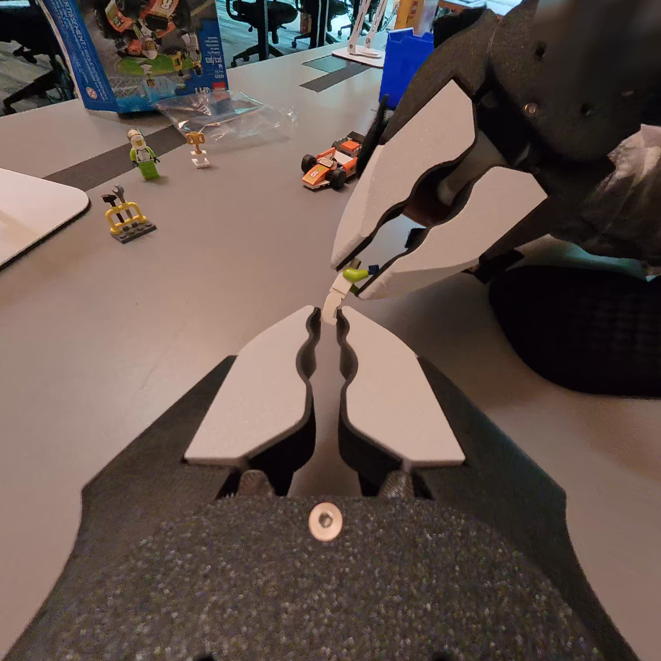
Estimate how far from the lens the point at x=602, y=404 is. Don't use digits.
Twenty-one centimetres
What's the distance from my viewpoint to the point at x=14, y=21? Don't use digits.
One hundred forty-two centimetres
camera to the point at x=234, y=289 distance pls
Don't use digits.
Twenty-three centimetres
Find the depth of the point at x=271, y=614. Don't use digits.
Four centimetres
